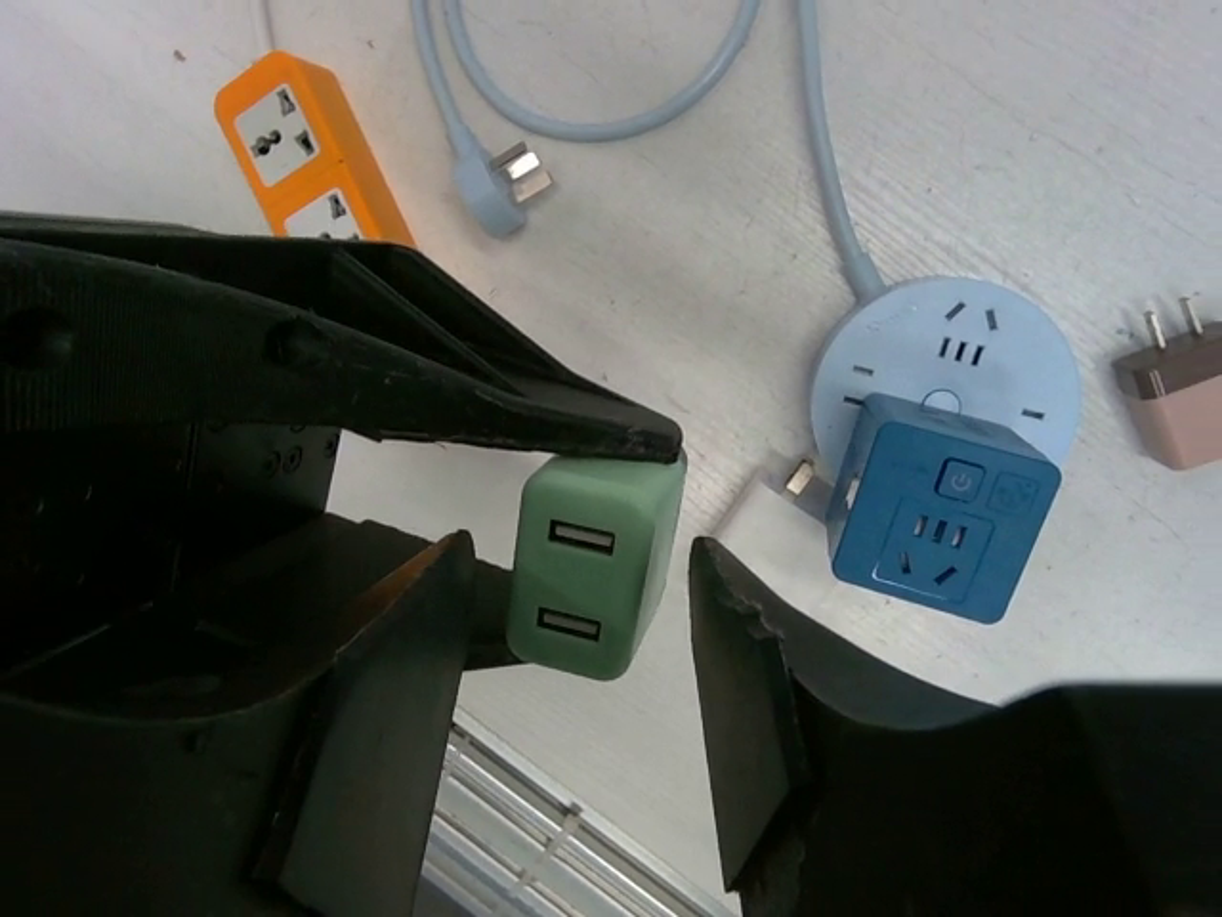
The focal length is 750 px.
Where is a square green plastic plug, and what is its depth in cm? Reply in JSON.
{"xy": [592, 570], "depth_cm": 14.0}
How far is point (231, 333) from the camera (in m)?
0.105
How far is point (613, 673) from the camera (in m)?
0.146
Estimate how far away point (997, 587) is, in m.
0.248
